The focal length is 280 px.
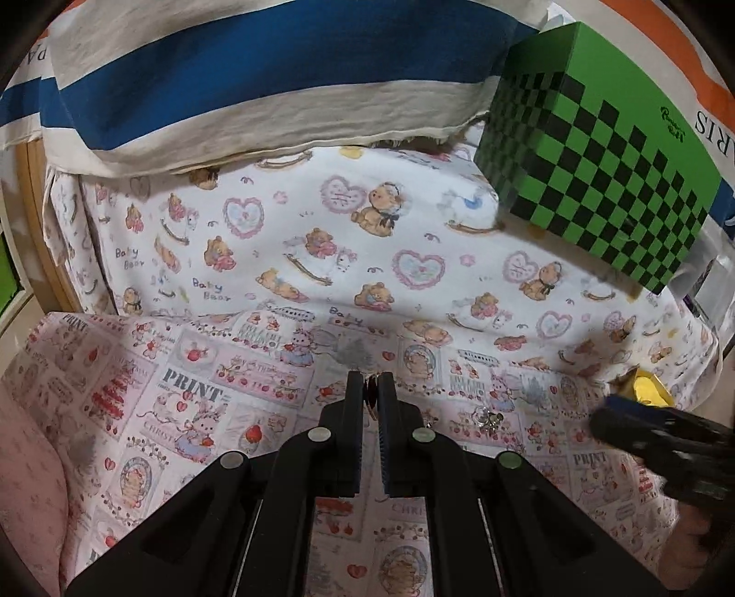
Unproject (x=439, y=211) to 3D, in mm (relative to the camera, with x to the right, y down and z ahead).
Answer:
(46, -59, 165)

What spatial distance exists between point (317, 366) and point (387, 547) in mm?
137

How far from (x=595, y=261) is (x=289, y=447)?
229 millimetres

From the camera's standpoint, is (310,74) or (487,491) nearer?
(487,491)

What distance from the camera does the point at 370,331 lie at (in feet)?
0.796

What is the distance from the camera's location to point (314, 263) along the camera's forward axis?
20.6 centimetres

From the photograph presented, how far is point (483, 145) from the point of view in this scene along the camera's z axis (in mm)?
206

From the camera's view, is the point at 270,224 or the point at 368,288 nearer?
the point at 270,224

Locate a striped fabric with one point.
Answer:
(230, 69)

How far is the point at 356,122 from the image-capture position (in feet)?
0.477

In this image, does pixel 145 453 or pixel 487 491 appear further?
pixel 145 453

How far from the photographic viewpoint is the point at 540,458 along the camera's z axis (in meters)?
0.172

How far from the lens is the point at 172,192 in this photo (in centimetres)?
17.6

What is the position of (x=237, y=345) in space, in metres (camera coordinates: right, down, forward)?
(-0.100, 0.030, 0.204)

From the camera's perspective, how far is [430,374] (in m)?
0.218

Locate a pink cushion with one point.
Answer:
(28,482)

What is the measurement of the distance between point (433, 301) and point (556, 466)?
17.9 centimetres

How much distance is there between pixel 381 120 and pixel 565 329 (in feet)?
0.729

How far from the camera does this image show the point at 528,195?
128 millimetres
